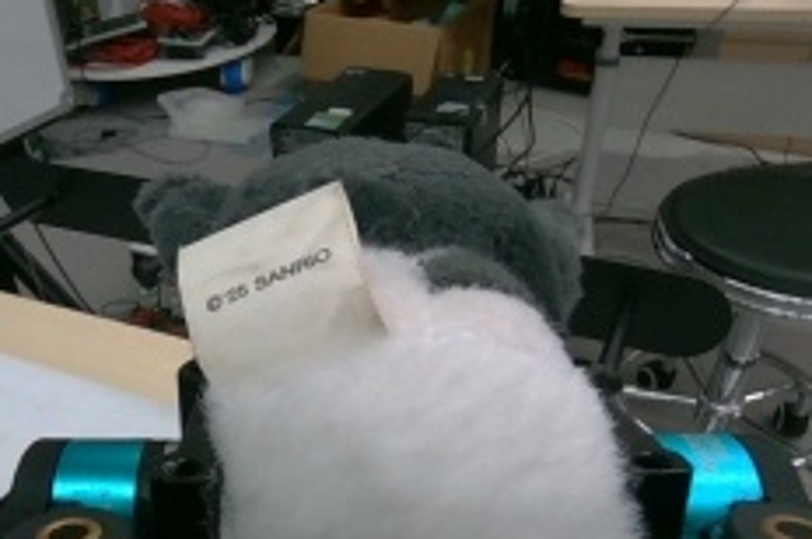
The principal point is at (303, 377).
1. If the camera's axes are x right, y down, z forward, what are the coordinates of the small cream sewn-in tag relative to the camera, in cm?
[-0.3, -0.9, 8.4]
